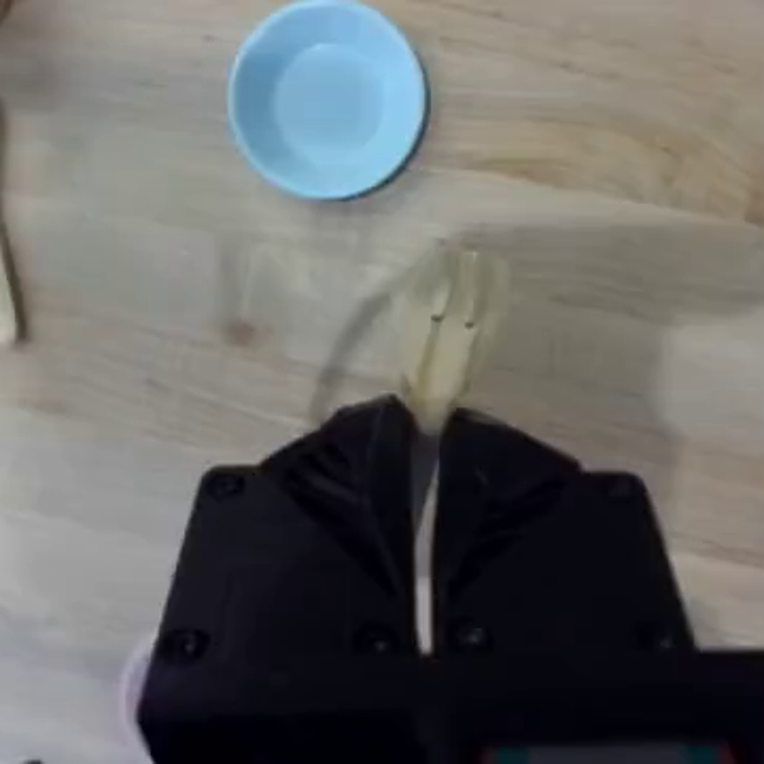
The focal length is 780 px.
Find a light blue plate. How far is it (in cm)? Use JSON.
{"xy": [327, 98], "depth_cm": 31.5}
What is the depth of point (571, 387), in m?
0.321
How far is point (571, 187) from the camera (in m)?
0.315
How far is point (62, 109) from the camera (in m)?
0.327
